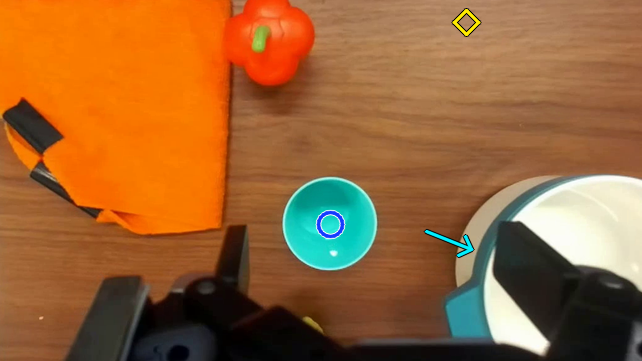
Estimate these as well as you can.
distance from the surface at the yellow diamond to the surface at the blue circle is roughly 16.0 cm
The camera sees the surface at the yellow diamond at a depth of 30.8 cm.
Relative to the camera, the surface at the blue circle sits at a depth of 31.3 cm.
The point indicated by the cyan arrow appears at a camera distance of 28.6 cm.
